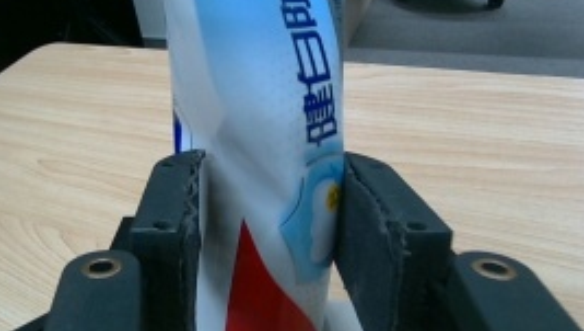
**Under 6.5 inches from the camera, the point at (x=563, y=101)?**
No

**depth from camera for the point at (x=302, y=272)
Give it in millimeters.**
Relative to the camera, the point at (x=302, y=272) sits at a depth of 89 millimeters.

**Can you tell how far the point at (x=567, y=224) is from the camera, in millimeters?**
The camera is separated from the point at (x=567, y=224) by 264 millimeters.

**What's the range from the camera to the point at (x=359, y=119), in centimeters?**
From the viewpoint of this photo, the point at (x=359, y=119) is 35.1 centimeters away.

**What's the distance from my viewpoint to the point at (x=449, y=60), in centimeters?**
The camera is separated from the point at (x=449, y=60) by 158.1 centimeters.

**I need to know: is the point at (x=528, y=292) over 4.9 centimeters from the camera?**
Yes

